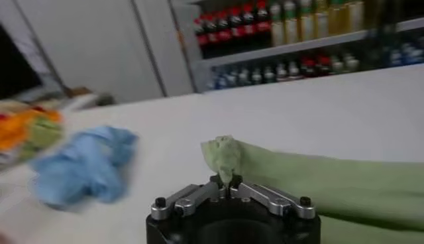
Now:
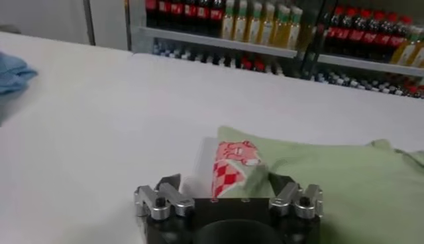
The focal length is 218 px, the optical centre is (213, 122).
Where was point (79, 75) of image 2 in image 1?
[166, 130]
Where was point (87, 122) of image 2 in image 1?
[184, 174]
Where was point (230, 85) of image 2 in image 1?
[301, 101]
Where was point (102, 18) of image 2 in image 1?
[164, 63]
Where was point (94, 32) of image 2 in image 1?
[160, 77]
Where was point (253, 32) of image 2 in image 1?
[307, 28]
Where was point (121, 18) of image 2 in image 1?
[179, 57]
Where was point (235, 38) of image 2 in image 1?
[289, 41]
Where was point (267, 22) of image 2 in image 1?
[320, 13]
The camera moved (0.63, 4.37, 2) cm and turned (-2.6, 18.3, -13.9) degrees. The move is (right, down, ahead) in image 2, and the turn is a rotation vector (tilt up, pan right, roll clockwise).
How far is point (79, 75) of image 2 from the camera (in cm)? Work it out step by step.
In image 1: (166, 130)
Lens distortion: small
Corrected for the turn = (166, 130) rotated by (2.6, -18.3, 13.9) degrees = (86, 98)
Disparity in y = 98 - 75 = 23 px
Pixels from centre = 98 - 122 = -24 px
Depth = (focal length * move down - pixels from centre * move ahead) / disparity = (218 * 4.37 - (-24) * 2) / 23 = (952.66 - (-48)) / 23 = 1000.66 / 23 = 43.5 cm
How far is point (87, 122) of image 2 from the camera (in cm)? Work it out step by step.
In image 1: (184, 174)
Lens distortion: small
Corrected for the turn = (184, 174) rotated by (2.6, -18.3, 13.9) degrees = (96, 150)
Disparity in y = 150 - 122 = 28 px
Pixels from centre = 150 - 122 = 28 px
Depth = (focal length * move down - pixels from centre * move ahead) / disparity = (218 * 4.37 - 28 * 2) / 28 = (952.66 - 56) / 28 = 896.66 / 28 = 32.0 cm
